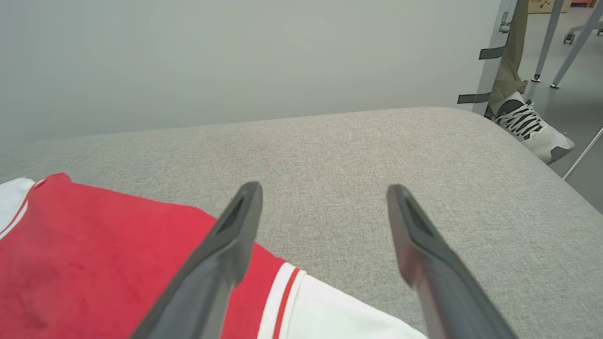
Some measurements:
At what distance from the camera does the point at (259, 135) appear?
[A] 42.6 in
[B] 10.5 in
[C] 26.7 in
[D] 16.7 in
D
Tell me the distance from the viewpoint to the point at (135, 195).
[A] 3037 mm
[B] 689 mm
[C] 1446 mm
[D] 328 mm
D
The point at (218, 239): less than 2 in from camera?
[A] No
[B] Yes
A
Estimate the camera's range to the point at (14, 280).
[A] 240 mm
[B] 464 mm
A
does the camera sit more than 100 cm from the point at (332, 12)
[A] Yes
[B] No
B
